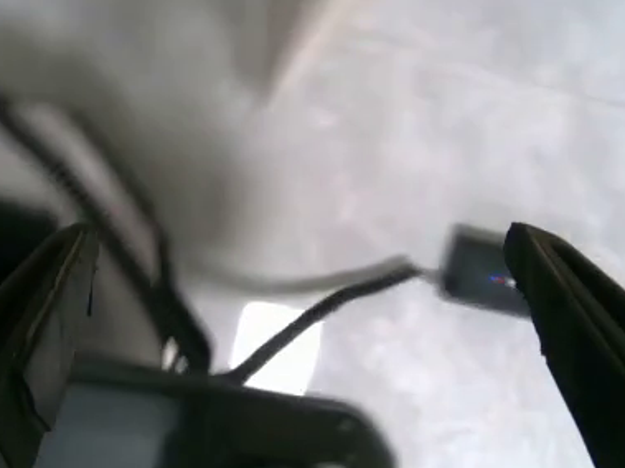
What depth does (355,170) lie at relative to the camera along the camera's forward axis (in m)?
0.762

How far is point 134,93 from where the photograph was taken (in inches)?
27.75

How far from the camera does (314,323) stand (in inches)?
30.29

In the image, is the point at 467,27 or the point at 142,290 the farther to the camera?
the point at 467,27

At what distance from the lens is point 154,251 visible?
20.57 inches

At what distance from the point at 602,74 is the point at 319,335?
1.837 feet

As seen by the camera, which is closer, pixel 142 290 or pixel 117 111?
pixel 142 290

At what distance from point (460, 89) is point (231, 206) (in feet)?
1.188

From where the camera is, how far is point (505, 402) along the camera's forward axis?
0.823 meters

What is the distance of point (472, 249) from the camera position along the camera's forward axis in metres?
0.770

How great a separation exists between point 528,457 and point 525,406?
81 mm

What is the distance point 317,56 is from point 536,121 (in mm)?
330

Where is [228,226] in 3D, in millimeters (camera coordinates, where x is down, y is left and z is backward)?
(-10, 118, -745)

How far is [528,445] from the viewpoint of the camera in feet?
2.736

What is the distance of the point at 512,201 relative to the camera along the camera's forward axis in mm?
800

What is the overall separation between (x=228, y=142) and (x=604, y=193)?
0.551m

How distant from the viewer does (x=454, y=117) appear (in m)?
0.782

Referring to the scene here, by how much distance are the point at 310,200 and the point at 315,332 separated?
0.189m

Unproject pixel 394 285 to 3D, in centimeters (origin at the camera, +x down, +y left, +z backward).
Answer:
(7.5, -11.6, -78.2)

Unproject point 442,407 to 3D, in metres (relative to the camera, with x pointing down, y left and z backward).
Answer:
(0.259, -0.191, -0.807)

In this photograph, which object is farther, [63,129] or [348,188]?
[348,188]
